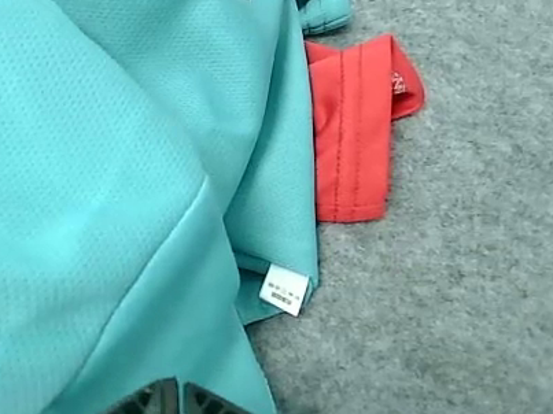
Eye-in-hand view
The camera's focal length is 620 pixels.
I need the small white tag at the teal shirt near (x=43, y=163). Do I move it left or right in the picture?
left
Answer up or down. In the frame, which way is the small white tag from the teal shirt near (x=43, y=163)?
down
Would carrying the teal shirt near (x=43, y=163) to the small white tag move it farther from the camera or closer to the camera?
farther
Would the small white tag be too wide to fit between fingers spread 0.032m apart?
no
